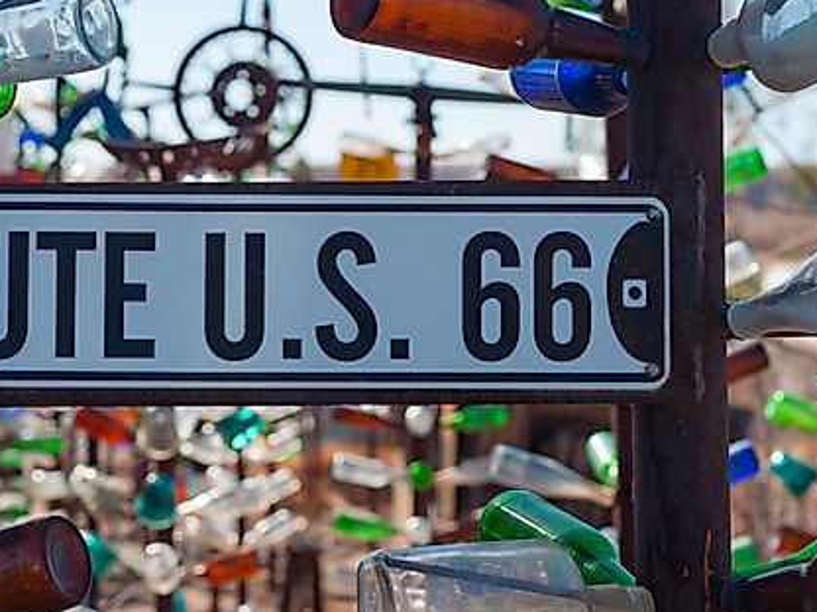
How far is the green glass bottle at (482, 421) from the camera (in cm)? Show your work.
Edge pixels: (445, 419), (511, 416)
Physical size ≈ 29.4 cm
Size in pixels = sqrt((511 - 445)^2 + (419 - 416)^2) = 66 px
Focal length ≈ 1700 px
Depth = focal length * physical size / size in pixels = 1700 * 29.4 / 66 = 757.3 cm
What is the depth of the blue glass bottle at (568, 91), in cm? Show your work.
Edge pixels: (509, 82), (627, 93)
Physical size ≈ 12.0 cm
Size in pixels = sqrt((627 - 509)^2 + (93 - 82)^2) = 119 px
Depth = focal length * physical size / size in pixels = 1700 * 12.0 / 119 = 171.4 cm
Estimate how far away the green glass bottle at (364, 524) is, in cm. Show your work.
Edge pixels: (331, 521), (396, 533)
Physical size ≈ 30.2 cm
Size in pixels = sqrt((396 - 331)^2 + (533 - 521)^2) = 66 px
Depth = focal length * physical size / size in pixels = 1700 * 30.2 / 66 = 777.9 cm
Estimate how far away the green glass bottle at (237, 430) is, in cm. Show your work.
Edge pixels: (223, 442), (262, 415)
Physical size ≈ 21.2 cm
Size in pixels = sqrt((262 - 223)^2 + (442 - 415)^2) = 47 px
Depth = focal length * physical size / size in pixels = 1700 * 21.2 / 47 = 766.8 cm
